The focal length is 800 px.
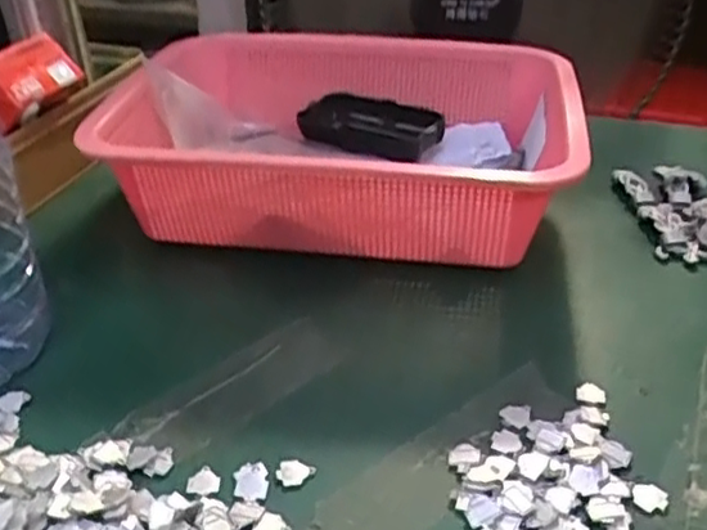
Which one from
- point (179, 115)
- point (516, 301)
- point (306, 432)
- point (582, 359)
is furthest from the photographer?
point (179, 115)

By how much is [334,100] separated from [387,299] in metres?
0.212

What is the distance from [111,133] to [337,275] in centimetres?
16.5

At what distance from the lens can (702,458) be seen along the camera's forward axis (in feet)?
1.206

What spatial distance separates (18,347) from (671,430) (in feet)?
1.112

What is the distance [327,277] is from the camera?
0.483m

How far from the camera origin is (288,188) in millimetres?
455

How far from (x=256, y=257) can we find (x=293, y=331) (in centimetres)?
8.8

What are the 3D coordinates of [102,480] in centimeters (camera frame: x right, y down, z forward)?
(-11.0, 9.4, 34.9)

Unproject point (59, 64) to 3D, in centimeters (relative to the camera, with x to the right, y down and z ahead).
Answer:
(-19.7, -13.4, 53.4)

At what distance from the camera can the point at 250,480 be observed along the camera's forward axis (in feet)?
1.157

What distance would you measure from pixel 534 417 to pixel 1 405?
259mm

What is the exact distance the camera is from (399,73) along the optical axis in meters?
0.607

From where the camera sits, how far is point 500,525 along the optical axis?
0.332 m

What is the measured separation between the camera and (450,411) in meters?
0.394

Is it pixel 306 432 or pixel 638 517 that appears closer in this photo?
pixel 638 517

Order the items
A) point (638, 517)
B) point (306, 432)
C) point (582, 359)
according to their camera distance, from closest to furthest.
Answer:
point (638, 517) → point (306, 432) → point (582, 359)

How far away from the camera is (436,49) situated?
58.8 cm

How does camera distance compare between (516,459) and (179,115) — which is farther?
(179,115)

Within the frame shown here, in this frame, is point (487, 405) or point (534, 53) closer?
point (487, 405)

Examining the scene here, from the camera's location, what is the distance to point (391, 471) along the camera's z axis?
0.360 m

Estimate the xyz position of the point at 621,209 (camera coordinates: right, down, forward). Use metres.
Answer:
(0.186, -0.039, 0.559)

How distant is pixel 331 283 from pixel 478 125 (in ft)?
0.653
